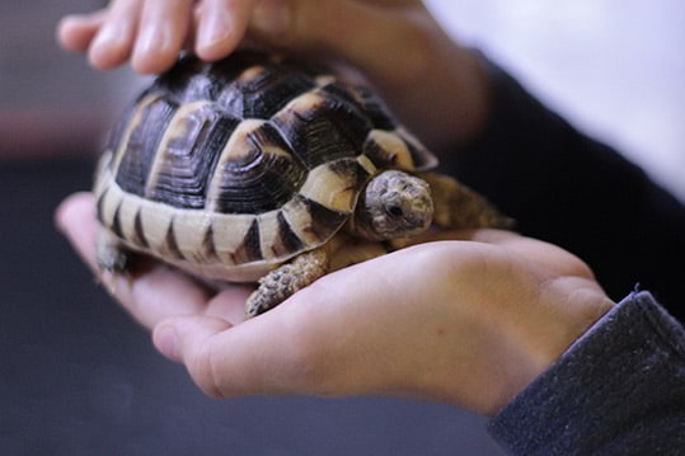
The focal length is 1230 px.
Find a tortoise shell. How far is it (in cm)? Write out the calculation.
Location: (244, 163)
Edge pixels: (97, 196), (404, 130)
Span in pixels = sqrt((404 - 97)**2 + (196 - 130)**2) = 314 px
Actual span ~ 10.5 cm
Depth = focal length * actual span / span in pixels = 1230 * 10.5 / 314 = 41.1 cm
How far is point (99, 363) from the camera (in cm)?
46.7
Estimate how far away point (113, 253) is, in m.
0.458
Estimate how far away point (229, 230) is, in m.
0.400
